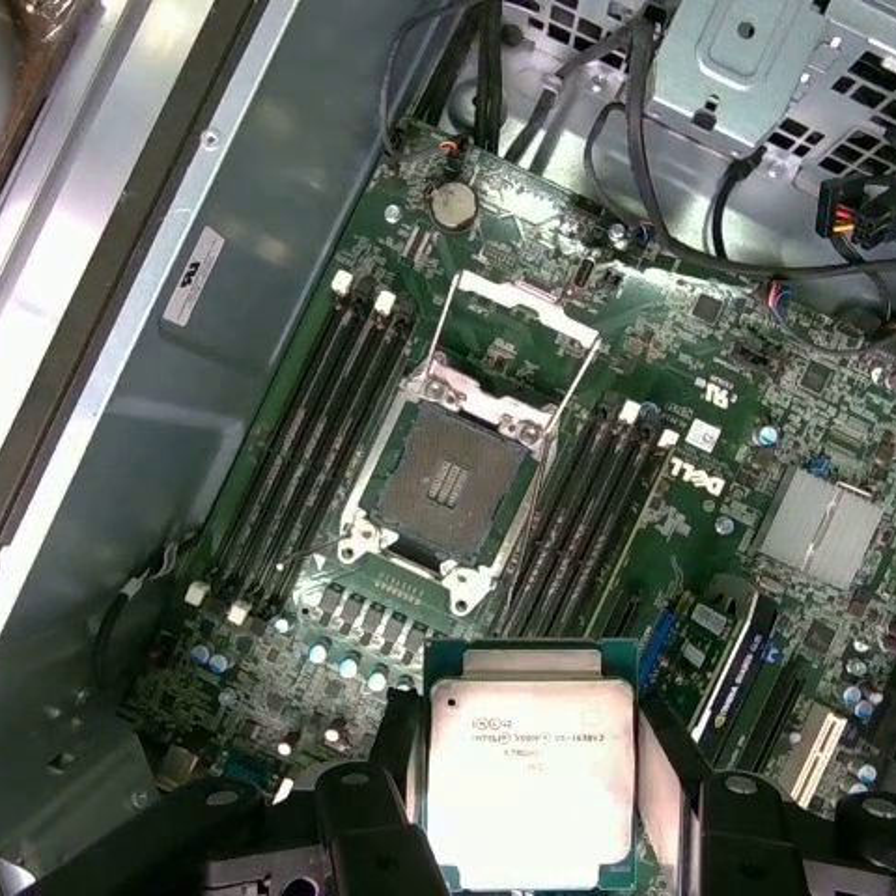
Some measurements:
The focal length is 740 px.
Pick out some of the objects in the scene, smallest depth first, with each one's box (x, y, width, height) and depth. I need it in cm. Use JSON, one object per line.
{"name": "black cable", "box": [91, 590, 40, 101], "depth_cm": 27.9}
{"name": "black cable", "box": [504, 22, 127, 140], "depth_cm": 31.3}
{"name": "black ram slot", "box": [735, 659, 71, 114], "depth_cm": 32.4}
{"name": "black ram slot", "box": [261, 315, 150, 280], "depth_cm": 32.6}
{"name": "black ram slot", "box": [504, 416, 112, 219], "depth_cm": 32.8}
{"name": "black ram slot", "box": [243, 315, 145, 279], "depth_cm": 32.9}
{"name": "black ram slot", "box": [222, 306, 142, 276], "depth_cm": 32.9}
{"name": "black ram slot", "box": [551, 424, 108, 211], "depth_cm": 32.9}
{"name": "black ram slot", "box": [528, 431, 116, 206], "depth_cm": 33.0}
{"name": "black ram slot", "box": [218, 301, 127, 263], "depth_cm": 33.0}
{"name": "black cable", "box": [709, 146, 56, 113], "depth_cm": 34.1}
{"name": "black cable", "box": [472, 0, 32, 153], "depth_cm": 34.3}
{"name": "black cable", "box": [413, 6, 69, 119], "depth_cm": 34.6}

